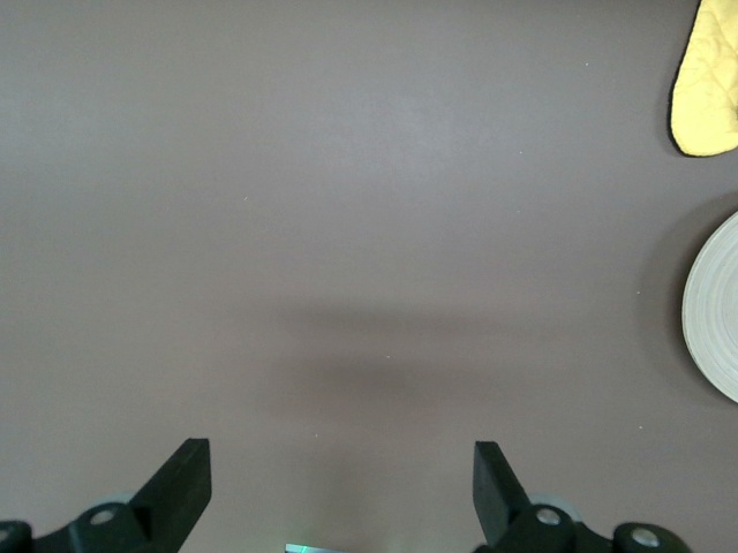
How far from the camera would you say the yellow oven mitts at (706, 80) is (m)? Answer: Roughly 0.523m.
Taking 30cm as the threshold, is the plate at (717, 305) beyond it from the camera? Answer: Yep
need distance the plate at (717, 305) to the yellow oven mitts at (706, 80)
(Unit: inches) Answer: approx 10.8in
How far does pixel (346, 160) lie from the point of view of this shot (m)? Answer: About 0.592m from the camera.
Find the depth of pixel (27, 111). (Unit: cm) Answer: The camera is 62.3cm from pixel (27, 111).
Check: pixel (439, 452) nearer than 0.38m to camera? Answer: Nope
